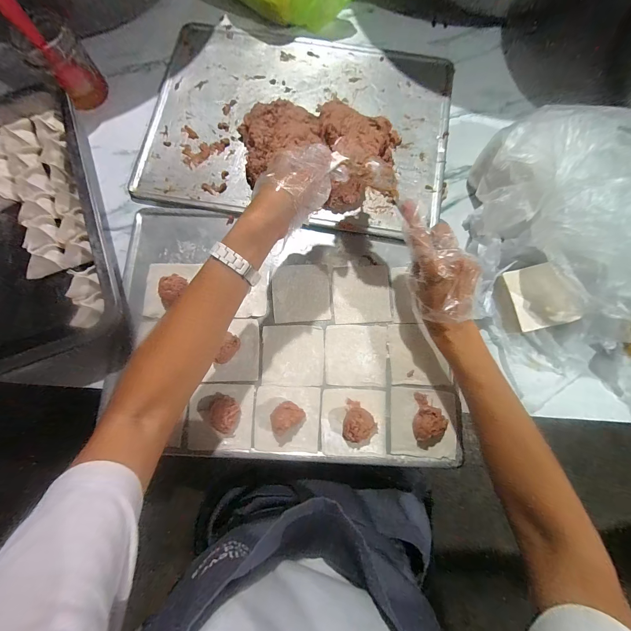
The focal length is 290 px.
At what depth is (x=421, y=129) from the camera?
0.443 metres

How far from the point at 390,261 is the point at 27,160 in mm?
522

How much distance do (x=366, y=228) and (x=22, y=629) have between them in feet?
1.432

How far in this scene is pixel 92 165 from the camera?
0.443 m

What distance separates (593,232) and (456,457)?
279 mm

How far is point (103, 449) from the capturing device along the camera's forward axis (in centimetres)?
22.4

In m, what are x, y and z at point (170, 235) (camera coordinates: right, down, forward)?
(-0.208, -0.114, 0.410)

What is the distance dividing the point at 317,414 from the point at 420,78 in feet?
1.776

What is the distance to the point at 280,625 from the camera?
7.72 inches

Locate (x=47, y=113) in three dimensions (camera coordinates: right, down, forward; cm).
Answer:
(-38.4, -28.9, 41.0)

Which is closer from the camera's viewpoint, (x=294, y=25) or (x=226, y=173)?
(x=226, y=173)

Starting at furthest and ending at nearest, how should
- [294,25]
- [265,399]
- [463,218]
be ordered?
1. [294,25]
2. [463,218]
3. [265,399]

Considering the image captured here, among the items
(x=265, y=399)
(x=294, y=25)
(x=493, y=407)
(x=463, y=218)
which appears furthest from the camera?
(x=294, y=25)

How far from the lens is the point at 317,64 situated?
0.467 meters

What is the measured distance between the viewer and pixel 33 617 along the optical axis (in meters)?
0.135

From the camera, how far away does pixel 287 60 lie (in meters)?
0.469

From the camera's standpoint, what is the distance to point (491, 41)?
473 mm

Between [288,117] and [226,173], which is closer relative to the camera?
[288,117]

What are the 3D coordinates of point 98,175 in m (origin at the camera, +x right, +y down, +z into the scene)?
(-0.327, -0.211, 0.432)

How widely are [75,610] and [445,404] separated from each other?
0.361 m

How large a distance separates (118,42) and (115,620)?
719 millimetres

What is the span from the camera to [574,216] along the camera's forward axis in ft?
0.949

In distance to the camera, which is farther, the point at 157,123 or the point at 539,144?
the point at 157,123
